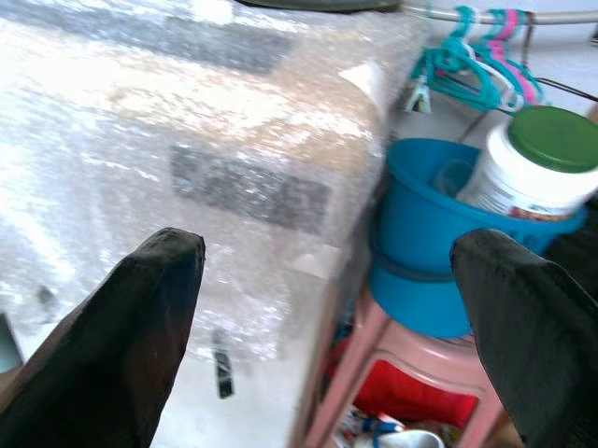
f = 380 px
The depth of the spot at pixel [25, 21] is 13.9 inches.
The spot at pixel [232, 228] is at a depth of 13.6 inches.
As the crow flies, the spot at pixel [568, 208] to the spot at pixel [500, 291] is 19.3 inches.
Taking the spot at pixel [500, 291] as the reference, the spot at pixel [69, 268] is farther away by 12.9 inches.
